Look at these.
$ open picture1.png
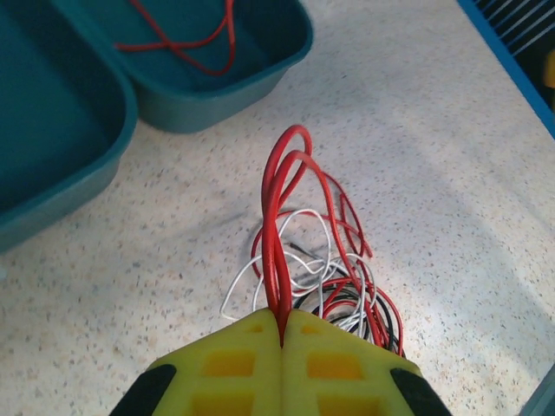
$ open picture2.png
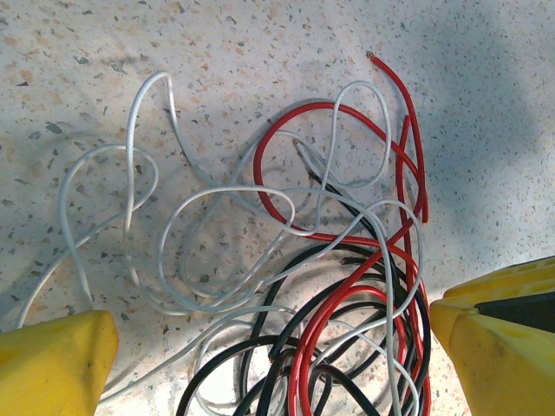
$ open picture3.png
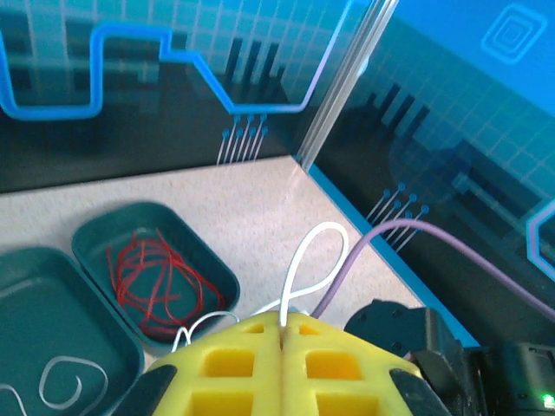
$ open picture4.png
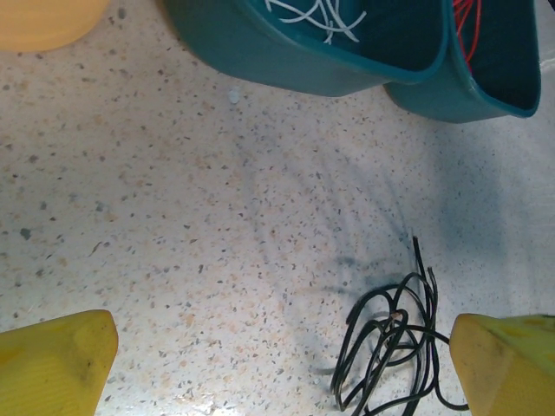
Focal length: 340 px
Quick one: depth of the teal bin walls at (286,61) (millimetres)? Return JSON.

{"result_mm": 148}

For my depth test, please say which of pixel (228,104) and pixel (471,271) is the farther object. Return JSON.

{"result": "pixel (471,271)"}

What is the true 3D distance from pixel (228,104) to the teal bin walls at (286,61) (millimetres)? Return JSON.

{"result_mm": 48}

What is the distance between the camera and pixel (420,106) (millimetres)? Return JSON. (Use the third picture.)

{"result_mm": 709}

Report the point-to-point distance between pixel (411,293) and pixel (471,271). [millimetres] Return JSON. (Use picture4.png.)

{"result_mm": 112}

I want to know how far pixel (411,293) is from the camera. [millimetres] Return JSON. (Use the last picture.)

{"result_mm": 264}

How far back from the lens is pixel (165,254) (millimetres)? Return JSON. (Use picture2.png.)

{"result_mm": 126}

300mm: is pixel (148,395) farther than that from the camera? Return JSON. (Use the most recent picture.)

{"result": false}

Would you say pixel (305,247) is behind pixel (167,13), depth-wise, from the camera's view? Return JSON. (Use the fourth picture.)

{"result": true}

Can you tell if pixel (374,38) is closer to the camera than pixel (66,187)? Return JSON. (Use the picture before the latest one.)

{"result": false}

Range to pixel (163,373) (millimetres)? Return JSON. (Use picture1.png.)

{"result_mm": 61}

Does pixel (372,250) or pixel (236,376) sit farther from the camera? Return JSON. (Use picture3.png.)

{"result": "pixel (372,250)"}

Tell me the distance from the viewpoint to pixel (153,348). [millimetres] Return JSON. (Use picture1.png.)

{"result_mm": 206}

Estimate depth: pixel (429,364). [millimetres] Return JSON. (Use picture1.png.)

{"result_mm": 275}

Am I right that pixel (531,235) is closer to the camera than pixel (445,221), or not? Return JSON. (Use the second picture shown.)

{"result": false}

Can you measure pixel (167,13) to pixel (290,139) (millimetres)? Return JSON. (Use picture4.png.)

{"result_mm": 93}

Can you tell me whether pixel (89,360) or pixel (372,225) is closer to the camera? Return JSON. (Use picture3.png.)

{"result": "pixel (89,360)"}

